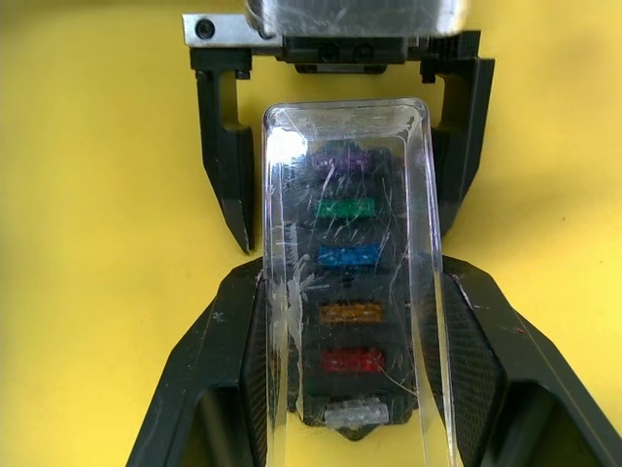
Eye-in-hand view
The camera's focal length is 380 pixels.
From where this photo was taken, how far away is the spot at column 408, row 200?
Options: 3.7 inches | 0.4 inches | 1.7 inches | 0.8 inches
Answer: 3.7 inches
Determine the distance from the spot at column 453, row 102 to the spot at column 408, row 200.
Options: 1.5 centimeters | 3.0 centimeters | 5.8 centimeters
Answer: 5.8 centimeters
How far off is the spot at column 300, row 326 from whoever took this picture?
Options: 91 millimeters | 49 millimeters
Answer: 91 millimeters
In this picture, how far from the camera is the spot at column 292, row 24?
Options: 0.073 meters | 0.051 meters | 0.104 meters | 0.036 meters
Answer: 0.073 meters
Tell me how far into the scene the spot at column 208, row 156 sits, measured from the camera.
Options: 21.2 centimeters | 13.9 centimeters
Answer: 13.9 centimeters
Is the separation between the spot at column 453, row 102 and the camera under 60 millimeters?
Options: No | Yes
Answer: No
